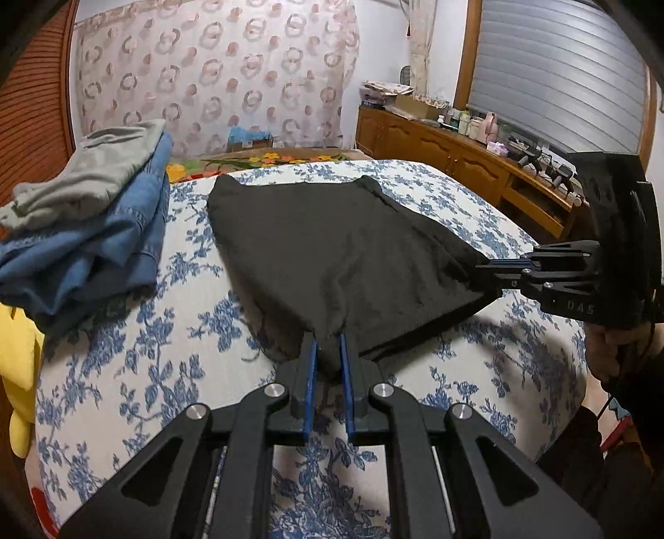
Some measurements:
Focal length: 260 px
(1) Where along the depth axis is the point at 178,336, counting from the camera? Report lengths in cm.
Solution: 15.8 cm.
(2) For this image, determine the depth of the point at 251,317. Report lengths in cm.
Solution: 18.0 cm.
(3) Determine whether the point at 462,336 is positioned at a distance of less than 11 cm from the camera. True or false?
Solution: False.
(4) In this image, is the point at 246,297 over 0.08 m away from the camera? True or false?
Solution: True.
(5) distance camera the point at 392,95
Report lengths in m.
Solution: 1.580 m.
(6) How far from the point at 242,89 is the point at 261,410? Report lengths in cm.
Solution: 210.2 cm.
